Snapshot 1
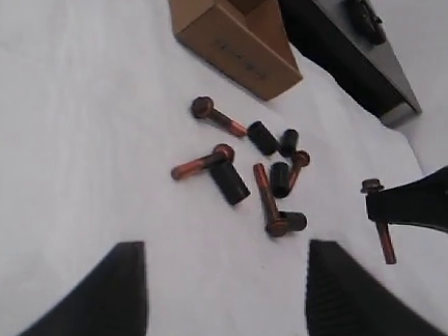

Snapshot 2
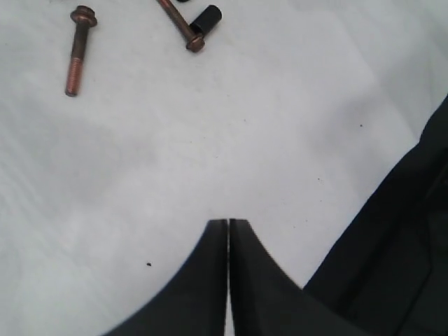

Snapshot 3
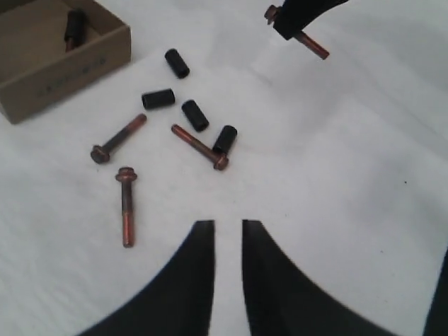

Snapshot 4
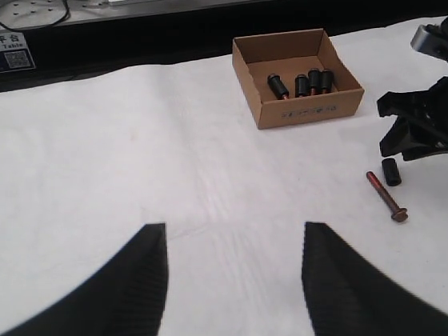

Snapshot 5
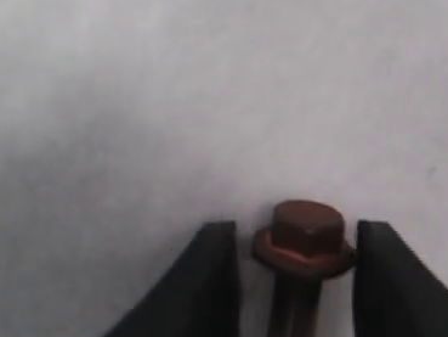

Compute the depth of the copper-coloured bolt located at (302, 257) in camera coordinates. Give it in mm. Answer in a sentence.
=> The copper-coloured bolt located at (302, 257) appears at a camera distance of 114 mm.
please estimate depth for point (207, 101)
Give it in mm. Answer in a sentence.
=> From the lens, point (207, 101) is about 116 mm away.
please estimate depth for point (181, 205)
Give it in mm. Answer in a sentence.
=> The z-distance from the camera to point (181, 205) is 120 mm.
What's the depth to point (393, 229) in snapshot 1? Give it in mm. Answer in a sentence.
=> Seen from the camera, point (393, 229) in snapshot 1 lies at a depth of 717 mm.
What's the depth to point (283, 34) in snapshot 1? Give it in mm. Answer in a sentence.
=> Measured from the camera, point (283, 34) in snapshot 1 is 580 mm away.
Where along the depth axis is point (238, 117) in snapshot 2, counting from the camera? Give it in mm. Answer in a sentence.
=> The camera sees point (238, 117) in snapshot 2 at a depth of 352 mm.
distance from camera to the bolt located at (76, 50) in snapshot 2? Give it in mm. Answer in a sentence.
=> The bolt located at (76, 50) in snapshot 2 lies at roughly 283 mm from the camera.
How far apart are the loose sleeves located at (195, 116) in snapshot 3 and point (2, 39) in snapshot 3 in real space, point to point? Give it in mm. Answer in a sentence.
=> Between the loose sleeves located at (195, 116) in snapshot 3 and point (2, 39) in snapshot 3, the distance is 238 mm.
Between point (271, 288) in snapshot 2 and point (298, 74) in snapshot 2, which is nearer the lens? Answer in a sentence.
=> Of point (298, 74) in snapshot 2 and point (271, 288) in snapshot 2, the one in front from the camera's view is point (271, 288) in snapshot 2.
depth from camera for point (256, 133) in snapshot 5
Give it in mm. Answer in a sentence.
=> By my estimate, point (256, 133) in snapshot 5 is 120 mm from the camera.
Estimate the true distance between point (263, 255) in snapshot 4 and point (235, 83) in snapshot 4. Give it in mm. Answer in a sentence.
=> The distance separating point (263, 255) in snapshot 4 and point (235, 83) in snapshot 4 is roughly 288 mm.
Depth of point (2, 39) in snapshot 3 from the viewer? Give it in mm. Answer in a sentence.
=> The camera is separated from point (2, 39) in snapshot 3 by 399 mm.
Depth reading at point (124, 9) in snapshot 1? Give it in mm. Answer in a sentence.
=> Relative to the camera, point (124, 9) in snapshot 1 sits at a depth of 429 mm.
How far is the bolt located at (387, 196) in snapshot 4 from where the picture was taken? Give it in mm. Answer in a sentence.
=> The camera is separated from the bolt located at (387, 196) in snapshot 4 by 497 mm.
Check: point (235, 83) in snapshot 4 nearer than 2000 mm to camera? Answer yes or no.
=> yes
